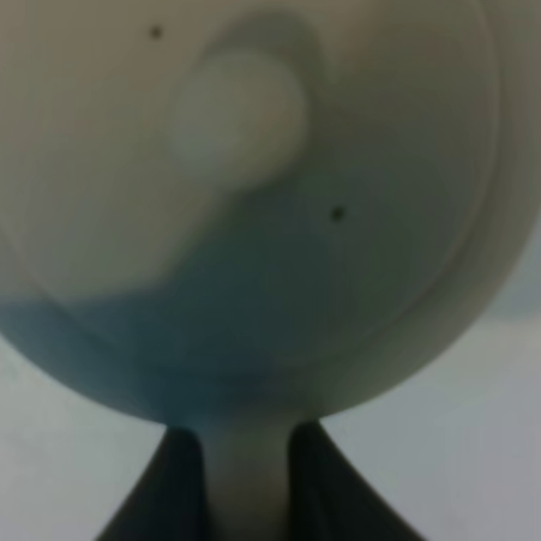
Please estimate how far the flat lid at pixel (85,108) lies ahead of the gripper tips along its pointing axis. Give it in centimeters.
4.2 centimeters

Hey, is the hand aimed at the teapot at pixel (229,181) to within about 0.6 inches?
no

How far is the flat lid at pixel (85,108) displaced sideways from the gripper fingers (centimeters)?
2.5 centimeters left

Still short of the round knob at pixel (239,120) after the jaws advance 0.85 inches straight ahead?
yes

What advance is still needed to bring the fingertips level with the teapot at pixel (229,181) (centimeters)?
3.9 centimeters

